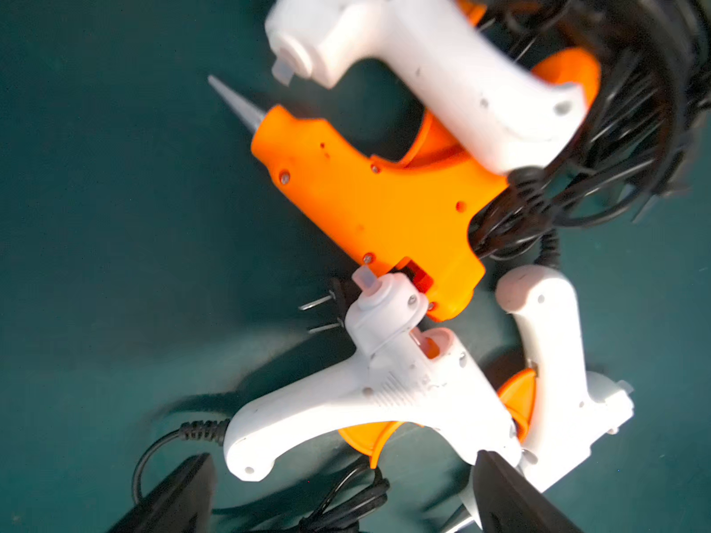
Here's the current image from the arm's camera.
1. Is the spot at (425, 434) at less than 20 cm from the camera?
Yes
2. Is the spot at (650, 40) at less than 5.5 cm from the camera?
No
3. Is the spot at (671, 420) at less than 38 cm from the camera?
Yes
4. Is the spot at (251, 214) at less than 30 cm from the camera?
Yes
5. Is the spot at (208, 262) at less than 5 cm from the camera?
No
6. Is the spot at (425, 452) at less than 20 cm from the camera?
Yes
